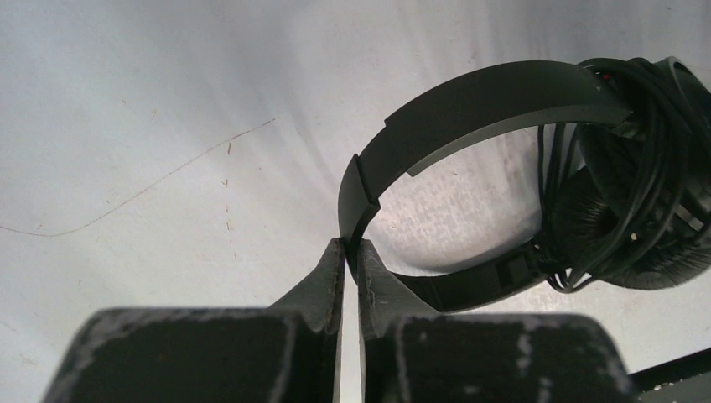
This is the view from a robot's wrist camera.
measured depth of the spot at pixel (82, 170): 18.1 cm.
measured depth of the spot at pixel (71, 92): 16.5 cm.
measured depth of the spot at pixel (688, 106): 10.9 cm.
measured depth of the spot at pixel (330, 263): 11.2 cm.
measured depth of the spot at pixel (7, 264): 20.2 cm.
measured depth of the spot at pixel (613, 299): 25.7 cm.
